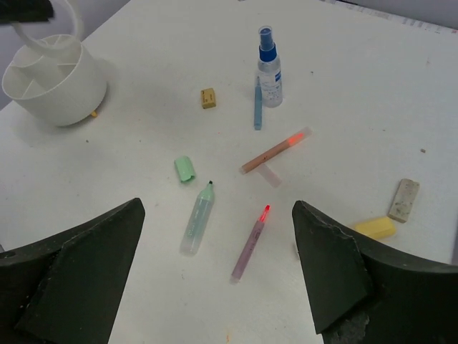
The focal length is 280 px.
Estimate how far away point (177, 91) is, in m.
0.509
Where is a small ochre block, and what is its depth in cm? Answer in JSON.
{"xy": [207, 94], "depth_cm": 47.5}
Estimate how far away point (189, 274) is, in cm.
36.0
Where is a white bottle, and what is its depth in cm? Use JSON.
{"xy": [269, 68], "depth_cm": 38.2}
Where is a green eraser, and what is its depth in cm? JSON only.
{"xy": [183, 165], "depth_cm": 41.8}
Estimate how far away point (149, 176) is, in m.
0.439
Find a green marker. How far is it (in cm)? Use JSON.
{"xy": [205, 198], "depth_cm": 39.1}
